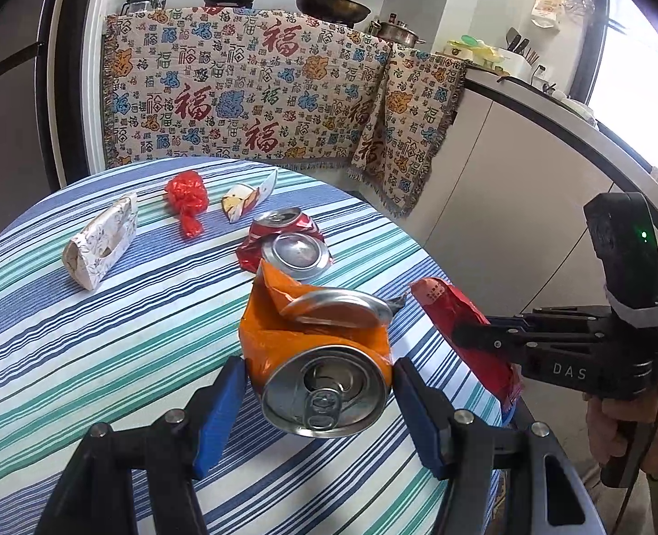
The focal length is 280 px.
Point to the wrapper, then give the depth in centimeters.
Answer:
(447, 308), 19.0 centimeters

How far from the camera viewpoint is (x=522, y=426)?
0.60 metres

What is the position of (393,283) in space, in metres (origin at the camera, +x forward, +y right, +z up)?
(0.290, 0.068, -0.016)

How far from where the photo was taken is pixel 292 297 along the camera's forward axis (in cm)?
12.2

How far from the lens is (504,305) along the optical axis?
0.67 metres

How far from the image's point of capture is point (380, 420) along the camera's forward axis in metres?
0.17

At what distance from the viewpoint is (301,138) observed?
89.6cm

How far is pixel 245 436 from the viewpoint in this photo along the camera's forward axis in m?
0.14

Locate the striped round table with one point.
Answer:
(73,358)

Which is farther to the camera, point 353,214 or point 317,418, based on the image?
point 353,214

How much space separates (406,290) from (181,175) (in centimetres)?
29.2

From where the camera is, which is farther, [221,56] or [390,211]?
[390,211]

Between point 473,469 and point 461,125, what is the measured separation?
2.881 feet

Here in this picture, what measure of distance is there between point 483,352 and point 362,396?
11.1 centimetres

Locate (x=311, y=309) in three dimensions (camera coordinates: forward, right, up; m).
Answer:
(0.115, -0.007, -0.018)

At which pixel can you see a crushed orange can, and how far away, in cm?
[324, 358], 10.2 cm

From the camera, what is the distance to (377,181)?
1014mm

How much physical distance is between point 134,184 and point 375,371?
39.8cm

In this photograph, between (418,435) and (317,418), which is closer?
(418,435)

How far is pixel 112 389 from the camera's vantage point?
13.2 cm
